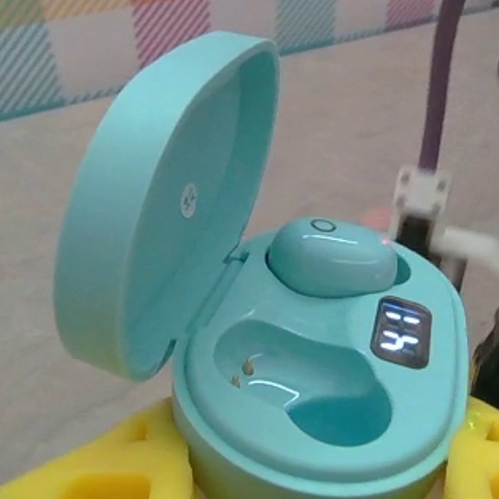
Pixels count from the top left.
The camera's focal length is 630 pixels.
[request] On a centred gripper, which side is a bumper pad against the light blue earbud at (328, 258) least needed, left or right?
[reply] left
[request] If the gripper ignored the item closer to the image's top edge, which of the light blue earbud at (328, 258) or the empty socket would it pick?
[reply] the empty socket
